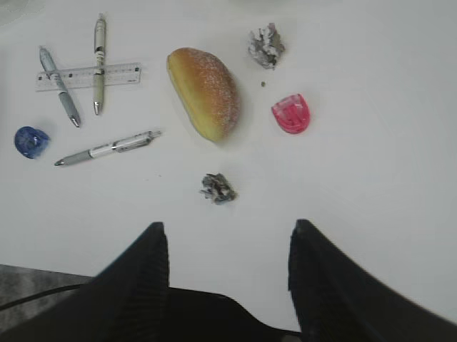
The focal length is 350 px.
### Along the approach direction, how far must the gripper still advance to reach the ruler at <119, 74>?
About 0.365 metres along the axis.

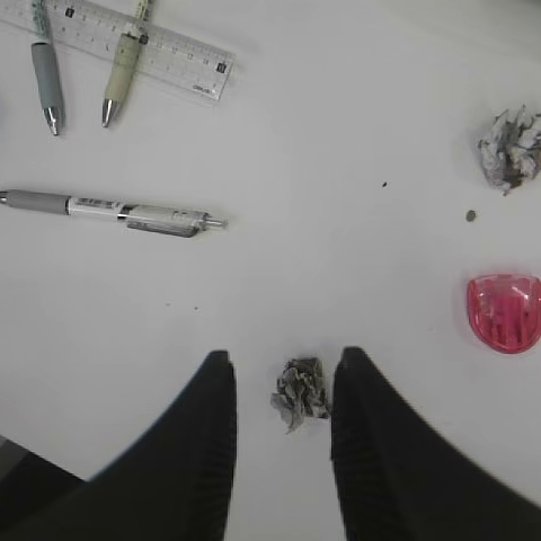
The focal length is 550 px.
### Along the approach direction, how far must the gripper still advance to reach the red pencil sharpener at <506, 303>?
About 0.146 metres along the axis.

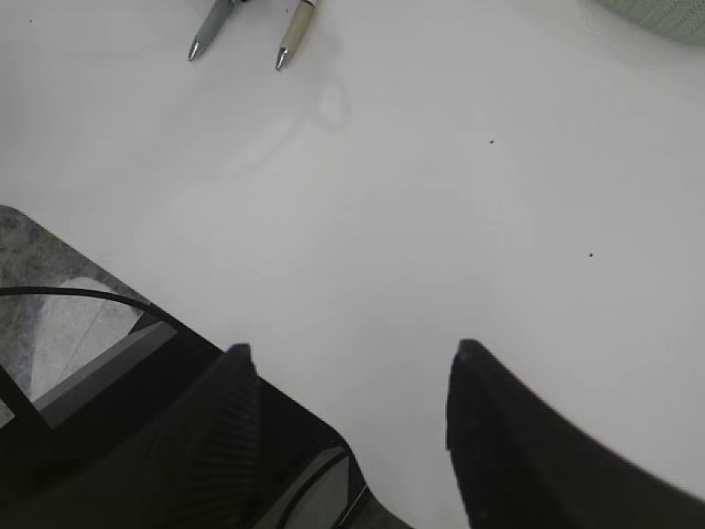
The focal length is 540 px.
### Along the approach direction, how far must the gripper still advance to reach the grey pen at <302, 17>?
About 0.346 metres along the axis.

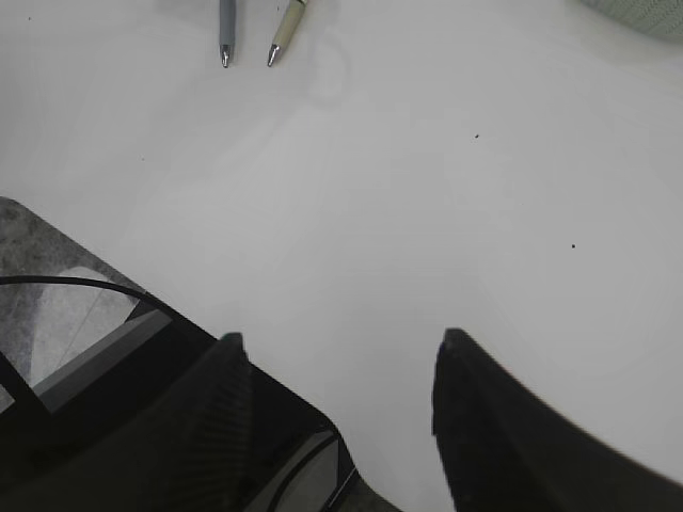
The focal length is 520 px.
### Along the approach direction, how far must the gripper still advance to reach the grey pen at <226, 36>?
About 0.349 metres along the axis.

